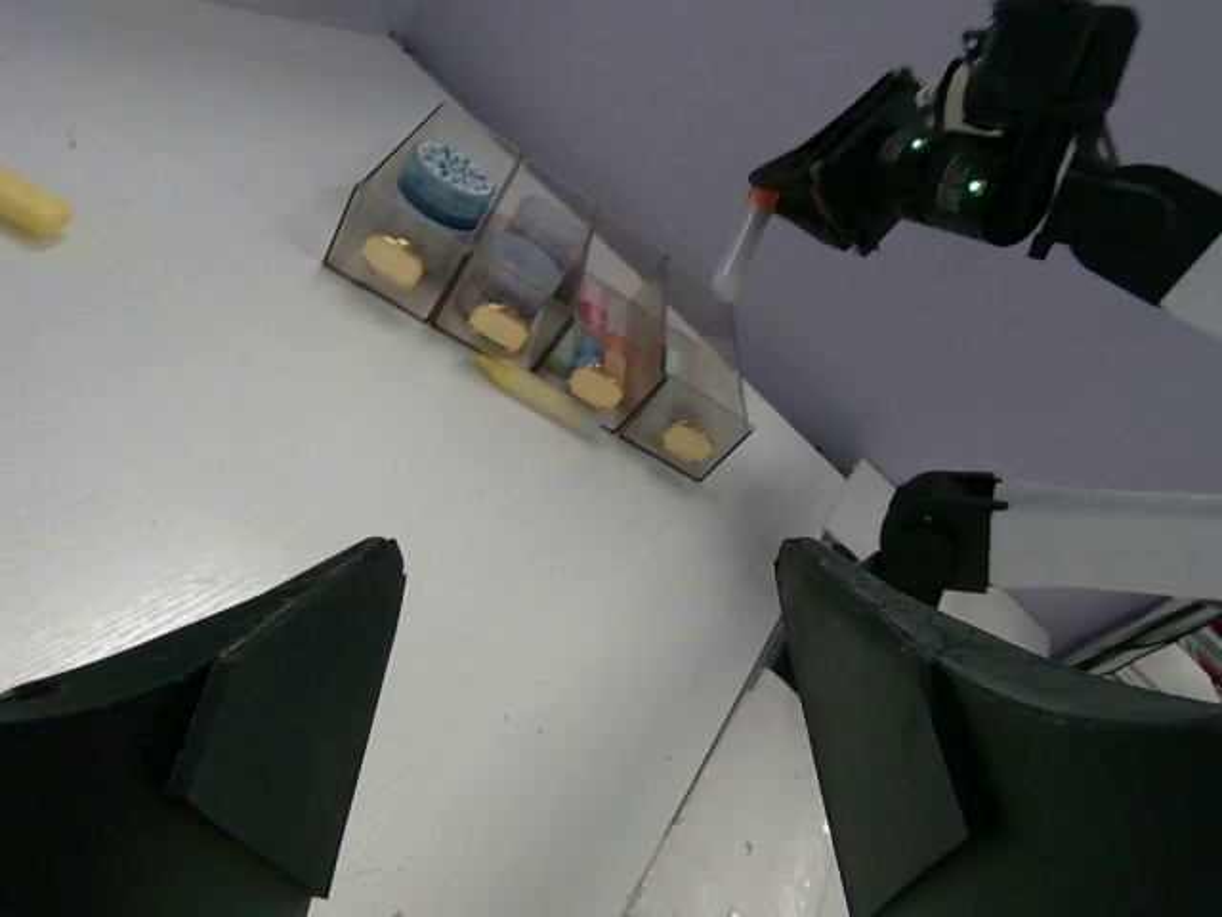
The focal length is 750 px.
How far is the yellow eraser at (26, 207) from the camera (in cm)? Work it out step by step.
Actual size ~ 2.3 cm
Opposite edges: (14, 228), (39, 187)
Apparent size = sqrt((39 - 14)**2 + (228 - 187)**2) = 48 px
Depth = focal length * actual size / apparent size = 750 * 2.3 / 48 = 35.9 cm
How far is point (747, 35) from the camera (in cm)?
71.6
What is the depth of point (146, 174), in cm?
44.5
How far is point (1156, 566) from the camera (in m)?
0.433
